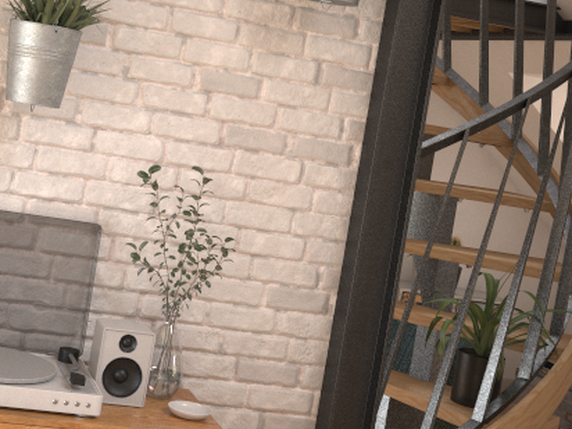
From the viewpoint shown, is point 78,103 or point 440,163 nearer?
point 78,103

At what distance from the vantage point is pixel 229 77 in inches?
134

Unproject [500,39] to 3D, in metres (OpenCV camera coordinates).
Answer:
(1.23, -1.00, 7.11)

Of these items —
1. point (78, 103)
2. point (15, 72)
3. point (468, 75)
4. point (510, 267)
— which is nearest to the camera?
point (15, 72)

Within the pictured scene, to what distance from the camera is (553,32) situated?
521 centimetres

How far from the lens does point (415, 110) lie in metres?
3.53

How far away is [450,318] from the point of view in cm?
462

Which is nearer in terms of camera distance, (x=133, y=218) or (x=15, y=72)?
(x=15, y=72)

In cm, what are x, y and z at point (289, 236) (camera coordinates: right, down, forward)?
(1, 6, 352)

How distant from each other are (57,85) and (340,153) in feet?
2.94

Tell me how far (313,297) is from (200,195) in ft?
1.46

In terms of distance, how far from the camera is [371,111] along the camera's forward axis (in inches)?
138

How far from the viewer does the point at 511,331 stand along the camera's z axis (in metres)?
4.31

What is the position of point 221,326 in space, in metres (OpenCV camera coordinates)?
(-0.18, 0.31, 3.49)

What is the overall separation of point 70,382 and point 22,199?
0.53m

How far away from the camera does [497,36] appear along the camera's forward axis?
6946 mm

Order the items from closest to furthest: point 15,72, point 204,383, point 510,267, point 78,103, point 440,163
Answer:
point 15,72
point 78,103
point 204,383
point 510,267
point 440,163

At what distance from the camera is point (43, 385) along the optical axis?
9.77ft

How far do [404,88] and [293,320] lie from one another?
73 cm

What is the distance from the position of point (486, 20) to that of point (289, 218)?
2.36 m

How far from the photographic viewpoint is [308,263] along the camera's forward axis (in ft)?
11.6

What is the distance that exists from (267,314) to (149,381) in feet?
1.41

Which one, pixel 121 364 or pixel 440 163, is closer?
pixel 121 364
